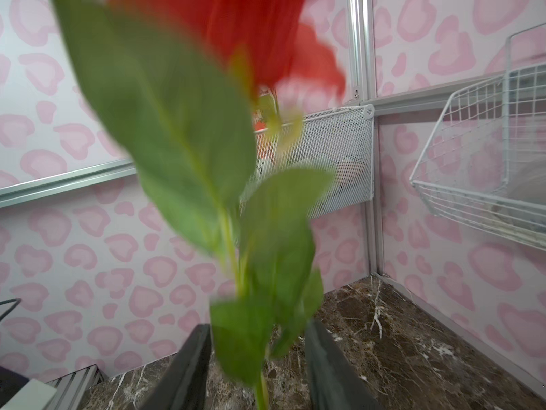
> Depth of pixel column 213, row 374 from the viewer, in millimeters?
~436mm
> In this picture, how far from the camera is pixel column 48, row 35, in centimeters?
~35.0cm
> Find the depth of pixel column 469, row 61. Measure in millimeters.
~358mm
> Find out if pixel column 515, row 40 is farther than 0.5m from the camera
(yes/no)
no
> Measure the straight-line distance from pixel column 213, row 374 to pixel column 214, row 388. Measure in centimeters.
~2.8cm
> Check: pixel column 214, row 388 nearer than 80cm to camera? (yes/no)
yes
